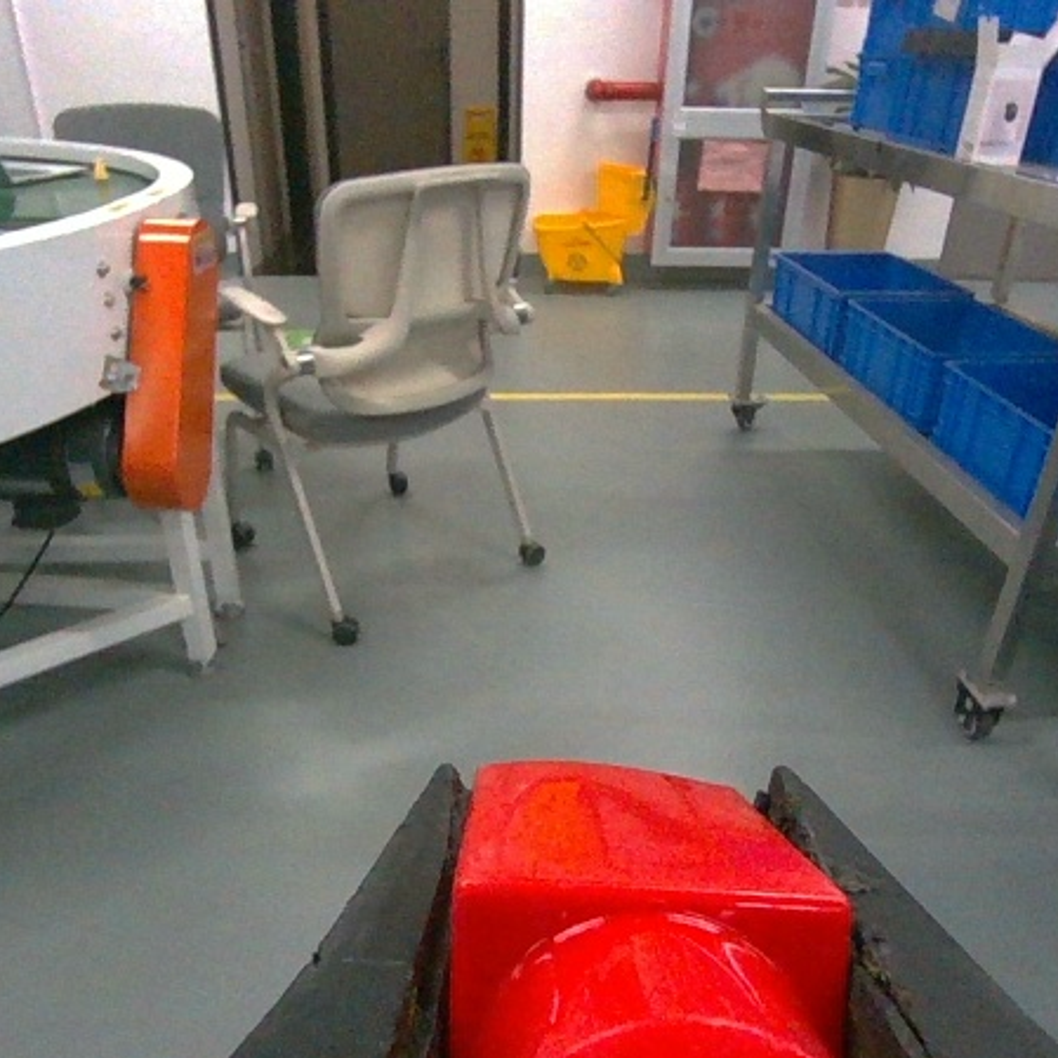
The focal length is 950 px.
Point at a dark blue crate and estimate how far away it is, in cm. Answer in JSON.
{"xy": [898, 342], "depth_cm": 195.9}
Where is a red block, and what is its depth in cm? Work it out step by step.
Pixel: (642, 931)
Endpoints: (453, 946), (849, 946)
Size in pixels = 849 - 453 = 396 px
Physical size ~ 3.2 cm
Depth = focal length * physical size / size in pixels = 950 * 3.2 / 396 = 7.7 cm
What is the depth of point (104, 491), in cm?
145.3
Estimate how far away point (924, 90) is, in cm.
201.6
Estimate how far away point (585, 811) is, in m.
0.085
